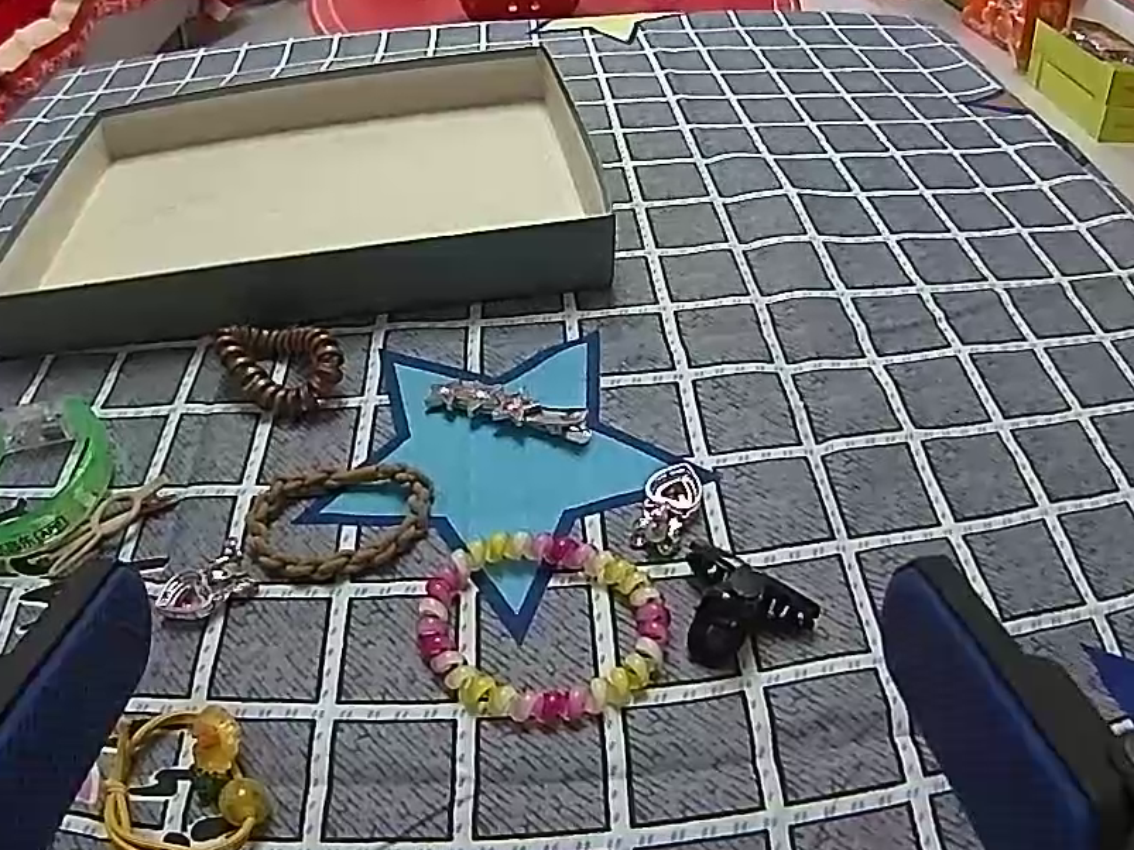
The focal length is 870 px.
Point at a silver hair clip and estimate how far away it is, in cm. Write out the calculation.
Location: (452, 397)
Opposite edges: (430, 390), (587, 427)
Apparent size = sqrt((587 - 430)**2 + (427 - 390)**2) = 161 px
Physical size ~ 6.0 cm
Depth = focal length * physical size / apparent size = 870 * 6.0 / 161 = 32.4 cm
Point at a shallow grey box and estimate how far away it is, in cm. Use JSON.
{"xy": [437, 180], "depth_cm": 45.4}
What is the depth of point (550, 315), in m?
0.36
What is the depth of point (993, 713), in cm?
7.2
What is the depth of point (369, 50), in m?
0.64
